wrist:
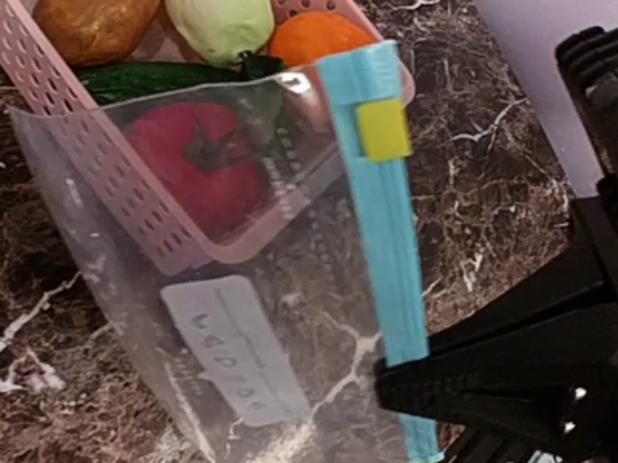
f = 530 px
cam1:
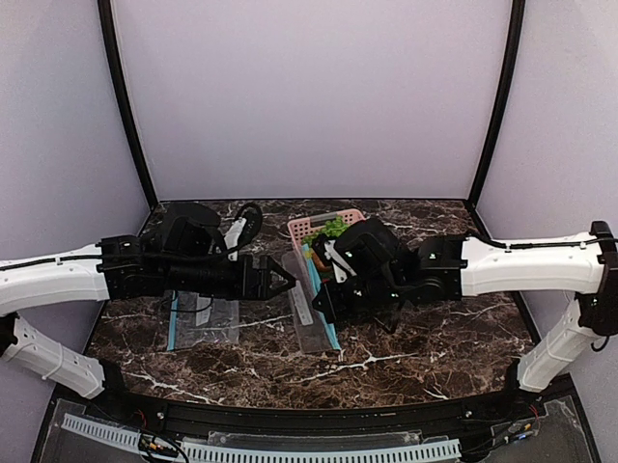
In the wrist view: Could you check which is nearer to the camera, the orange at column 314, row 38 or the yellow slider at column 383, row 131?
The yellow slider.
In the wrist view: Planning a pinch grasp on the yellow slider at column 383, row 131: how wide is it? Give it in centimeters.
Roughly 1.1cm.
